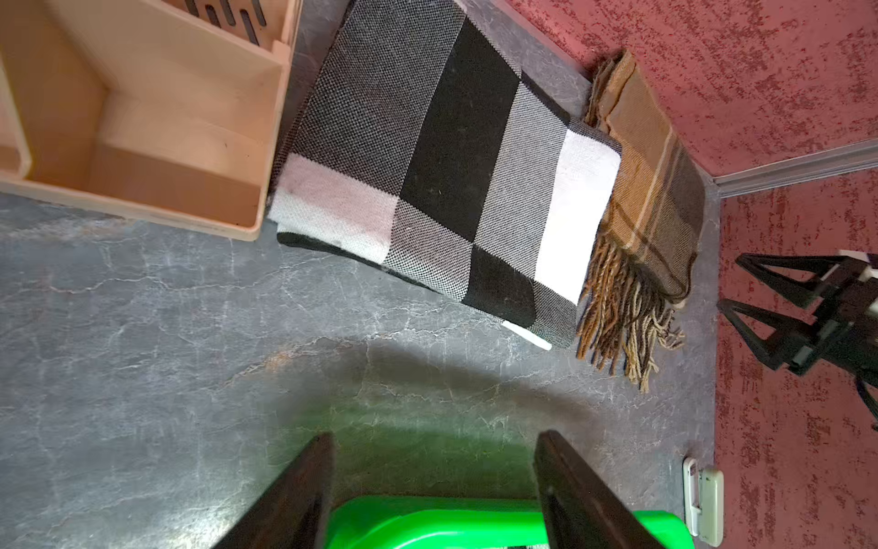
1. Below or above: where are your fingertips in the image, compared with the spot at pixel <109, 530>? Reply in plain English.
In the image, the fingertips are above the spot at pixel <109, 530>.
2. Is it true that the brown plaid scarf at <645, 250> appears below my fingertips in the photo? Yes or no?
No.
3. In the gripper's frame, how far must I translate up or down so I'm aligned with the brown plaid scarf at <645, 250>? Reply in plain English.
The gripper should go 0.067 meters down.
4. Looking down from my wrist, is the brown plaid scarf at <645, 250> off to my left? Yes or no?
no
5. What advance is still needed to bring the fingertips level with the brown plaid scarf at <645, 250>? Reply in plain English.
Something like 0.302 meters.
